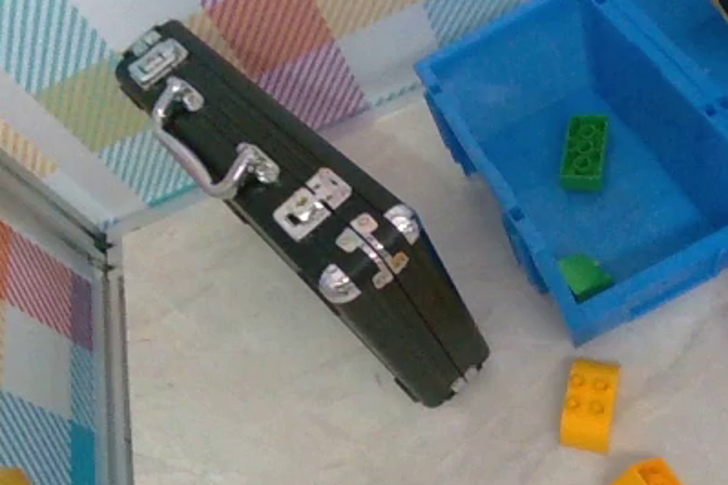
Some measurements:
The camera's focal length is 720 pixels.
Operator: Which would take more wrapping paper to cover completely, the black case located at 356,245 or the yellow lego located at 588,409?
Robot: The black case
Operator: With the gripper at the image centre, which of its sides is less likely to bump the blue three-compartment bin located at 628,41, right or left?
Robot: Left
